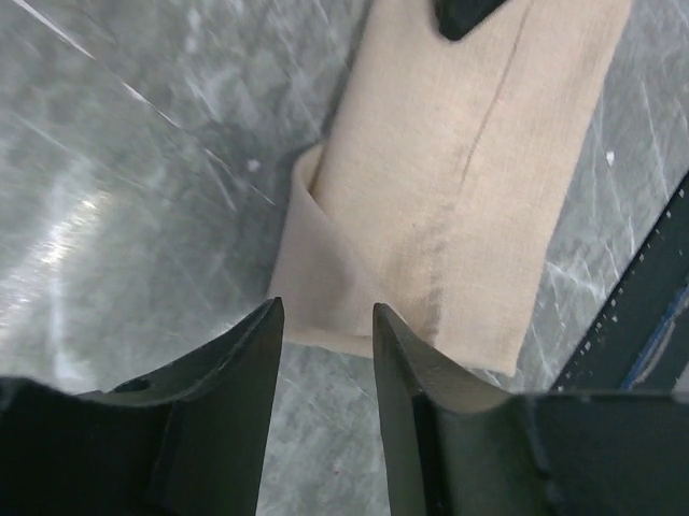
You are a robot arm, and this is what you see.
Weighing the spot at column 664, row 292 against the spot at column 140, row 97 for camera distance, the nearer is the spot at column 140, row 97.
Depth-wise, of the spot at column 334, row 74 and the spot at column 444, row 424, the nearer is the spot at column 444, row 424.
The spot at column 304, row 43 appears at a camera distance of 19.9 cm.
